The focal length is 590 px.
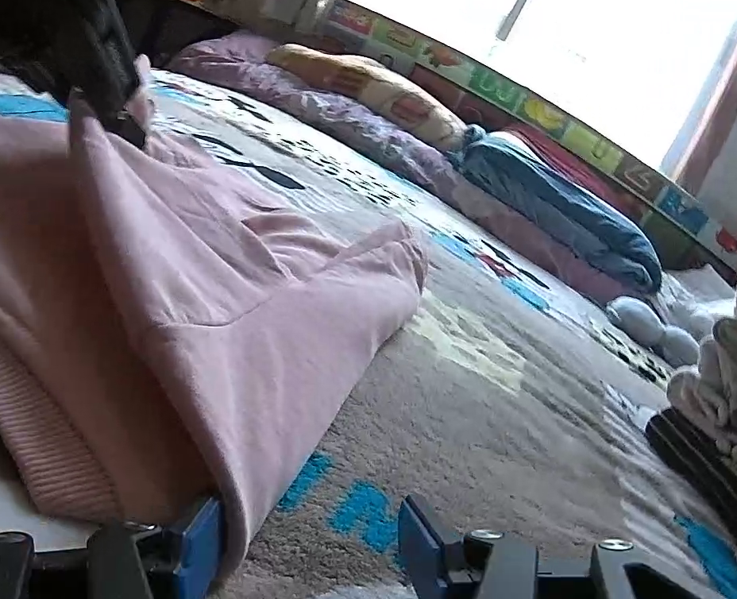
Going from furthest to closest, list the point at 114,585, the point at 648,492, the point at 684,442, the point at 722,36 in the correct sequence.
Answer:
the point at 722,36, the point at 684,442, the point at 648,492, the point at 114,585

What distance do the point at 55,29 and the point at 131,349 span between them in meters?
0.137

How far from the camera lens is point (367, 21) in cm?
177.6

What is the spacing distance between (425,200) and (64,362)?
100.7 centimetres

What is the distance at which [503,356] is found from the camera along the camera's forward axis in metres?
0.433

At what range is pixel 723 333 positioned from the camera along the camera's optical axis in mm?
424

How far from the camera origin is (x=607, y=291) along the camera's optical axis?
1.257 meters

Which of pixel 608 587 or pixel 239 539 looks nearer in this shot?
pixel 608 587

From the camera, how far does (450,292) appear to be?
0.514m

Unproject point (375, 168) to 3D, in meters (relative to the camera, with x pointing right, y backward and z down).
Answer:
(0.017, -1.222, -0.275)

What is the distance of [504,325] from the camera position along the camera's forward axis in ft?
1.673

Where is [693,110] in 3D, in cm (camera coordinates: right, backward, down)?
(109.6, -170.0, -65.4)

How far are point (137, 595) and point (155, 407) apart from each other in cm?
9.4

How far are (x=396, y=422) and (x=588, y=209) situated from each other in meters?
1.213

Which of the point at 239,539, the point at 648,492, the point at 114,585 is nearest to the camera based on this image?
the point at 114,585

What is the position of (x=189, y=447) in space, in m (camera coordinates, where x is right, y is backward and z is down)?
(-0.048, -0.151, 0.040)

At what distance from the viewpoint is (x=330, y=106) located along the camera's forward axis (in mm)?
1410

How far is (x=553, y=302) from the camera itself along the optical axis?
2.794ft

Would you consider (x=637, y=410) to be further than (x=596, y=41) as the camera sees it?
No

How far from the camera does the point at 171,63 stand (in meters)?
1.563

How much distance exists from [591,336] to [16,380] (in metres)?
0.718

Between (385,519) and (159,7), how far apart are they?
2.236 metres

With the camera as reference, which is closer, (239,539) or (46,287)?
(239,539)
